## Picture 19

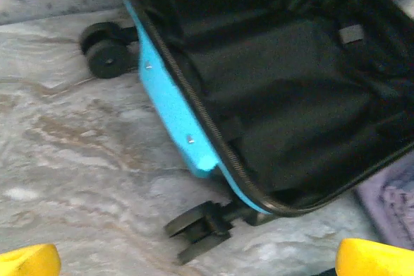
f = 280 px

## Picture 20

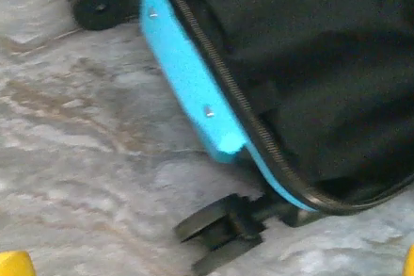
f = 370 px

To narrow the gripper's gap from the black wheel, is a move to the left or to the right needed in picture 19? Left.
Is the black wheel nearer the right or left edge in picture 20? Left.
